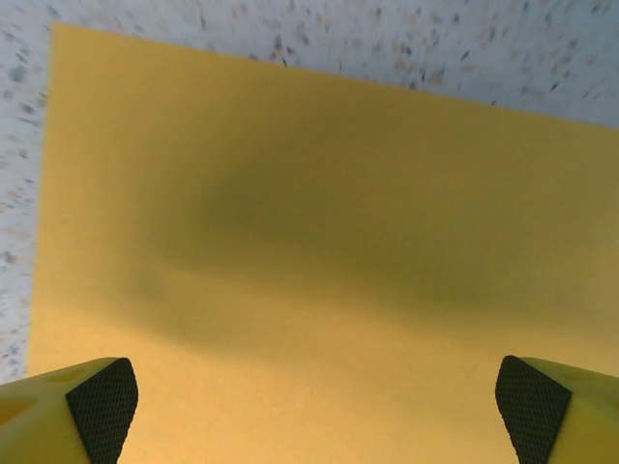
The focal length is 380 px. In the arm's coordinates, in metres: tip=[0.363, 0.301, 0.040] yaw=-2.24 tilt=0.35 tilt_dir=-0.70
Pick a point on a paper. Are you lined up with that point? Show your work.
Paper: pixel (316, 256)
Going straight down, the gripper lands at: (315, 336)
Error right in the image ≈ 0.001 m
Error up in the image ≈ 0.025 m
Image right, in the arm's axes = (cos(yaw), sin(yaw)) = (cos(-2.24), sin(-2.24)) = (-0.620, -0.784)
Image up, in the arm's axes = (-sin(yaw), cos(yaw)) = (0.784, -0.620)
Move = error right · image right + error up · image up = 0.001 · (-0.620, -0.784) + 0.025 · (0.784, -0.620) = (0.019, -0.016) m
Target = tip + move = (0.363, 0.301) + (0.019, -0.016) = (0.382, 0.285) m
Length of the move = √(0.019² + (-0.016)²) = 0.025 m
Lined up (within 0.02 m)? 0.025 ≥ 0.02, so no
